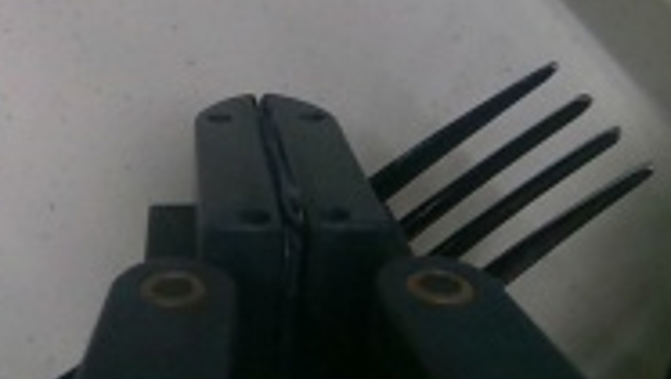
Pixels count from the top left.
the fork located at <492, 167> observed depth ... 12.0 centimetres.
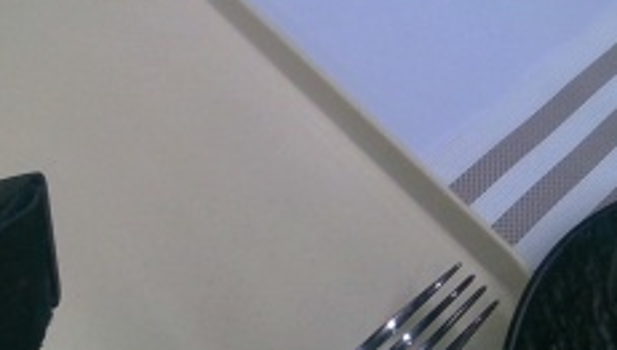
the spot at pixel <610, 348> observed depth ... 19.8 centimetres.
